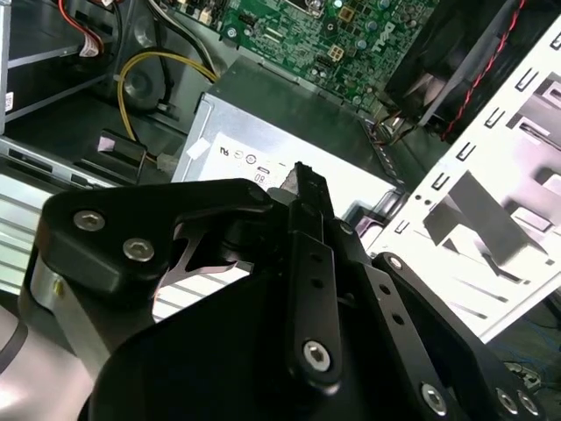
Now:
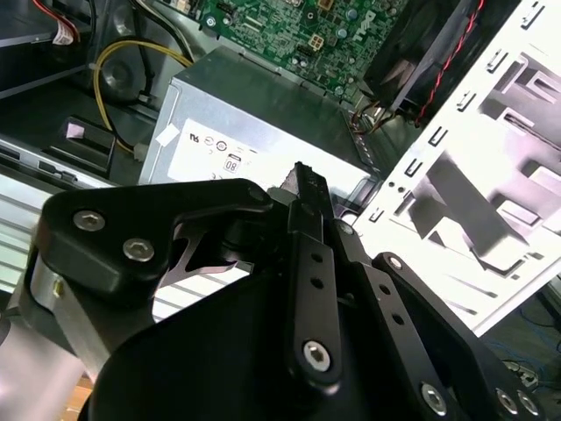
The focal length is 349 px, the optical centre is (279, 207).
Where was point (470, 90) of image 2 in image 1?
[499, 107]
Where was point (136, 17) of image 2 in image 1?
[157, 27]
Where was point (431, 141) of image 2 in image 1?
[459, 156]
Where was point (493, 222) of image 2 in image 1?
[512, 231]
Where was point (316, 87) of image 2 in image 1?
[334, 96]
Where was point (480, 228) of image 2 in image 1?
[499, 237]
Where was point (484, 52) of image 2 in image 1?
[515, 70]
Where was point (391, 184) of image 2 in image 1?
[418, 197]
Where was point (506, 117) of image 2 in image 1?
[521, 127]
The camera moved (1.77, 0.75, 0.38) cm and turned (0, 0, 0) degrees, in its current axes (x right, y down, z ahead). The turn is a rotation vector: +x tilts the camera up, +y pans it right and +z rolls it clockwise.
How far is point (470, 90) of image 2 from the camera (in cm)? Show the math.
Same point in image 1: (499, 107)
Lens distortion: small
With the camera's turn undone = (499, 107) rotated by (0, 0, 0) degrees = (499, 107)
Disparity in x = 499 − 470 = 29 px
Pixels from centre = 499 − 279 = 220 px
Depth = (focal length × move right − pixels from centre × move ahead) / disparity = (349 × 1.77 − 220 × 0.38) / 29 = (617.73 − 83.6) / 29 = 534.13 / 29 = 18.4 cm
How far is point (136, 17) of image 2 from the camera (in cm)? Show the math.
Same point in image 1: (157, 27)
Lens distortion: small
With the camera's turn undone = (157, 27) rotated by (0, 0, 0) degrees = (157, 27)
Disparity in x = 157 − 136 = 21 px
Pixels from centre = 157 − 279 = -122 px
Depth = (focal length × move right − pixels from centre × move ahead) / disparity = (349 × 1.77 − (-122) × 0.38) / 21 = (617.73 − (-46.36)) / 21 = 664.09 / 21 = 31.6 cm
